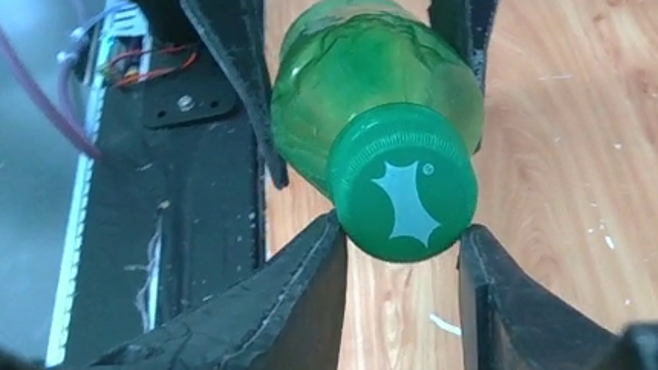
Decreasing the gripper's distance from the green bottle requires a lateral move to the left.
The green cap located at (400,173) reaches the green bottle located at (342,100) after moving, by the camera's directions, 0.016 meters left, 0.017 meters up and 0.037 meters forward.
